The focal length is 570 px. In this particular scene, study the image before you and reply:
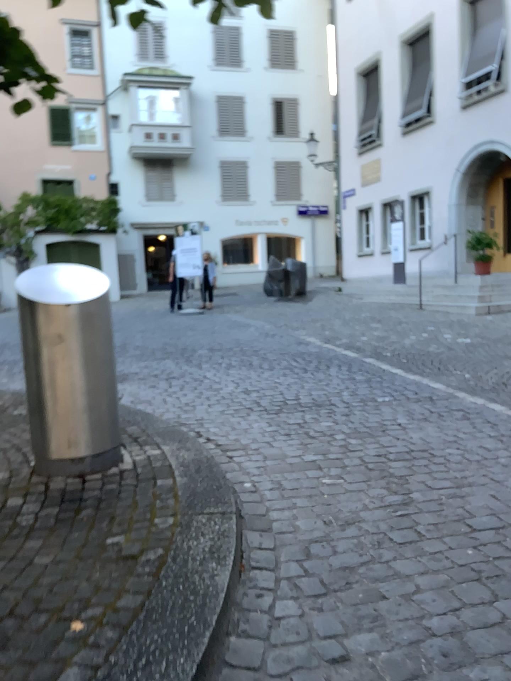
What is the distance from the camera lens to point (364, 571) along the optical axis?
2.36 m

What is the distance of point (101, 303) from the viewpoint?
324cm

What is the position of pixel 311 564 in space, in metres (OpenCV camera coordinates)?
(0.24, 0.97, 2.41)

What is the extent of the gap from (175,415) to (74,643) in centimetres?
290

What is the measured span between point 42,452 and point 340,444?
6.44ft

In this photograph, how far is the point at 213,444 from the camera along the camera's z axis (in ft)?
12.9

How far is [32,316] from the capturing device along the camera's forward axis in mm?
3156

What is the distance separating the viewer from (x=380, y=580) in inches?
90.8

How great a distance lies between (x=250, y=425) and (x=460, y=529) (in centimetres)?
200

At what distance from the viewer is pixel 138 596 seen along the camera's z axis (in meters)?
2.03

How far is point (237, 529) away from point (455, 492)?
1.32m

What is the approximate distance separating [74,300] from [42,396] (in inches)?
21.5

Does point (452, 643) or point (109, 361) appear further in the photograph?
point (109, 361)

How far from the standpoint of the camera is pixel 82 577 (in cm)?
220

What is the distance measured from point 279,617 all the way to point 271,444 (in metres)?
1.98

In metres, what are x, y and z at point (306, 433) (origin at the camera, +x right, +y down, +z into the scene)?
(0.38, 0.74, 4.24)

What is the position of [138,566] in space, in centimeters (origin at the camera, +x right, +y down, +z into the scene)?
(-45, 91, 224)

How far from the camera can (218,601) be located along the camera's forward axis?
1.99m

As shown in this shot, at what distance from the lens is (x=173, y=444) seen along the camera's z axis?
384cm
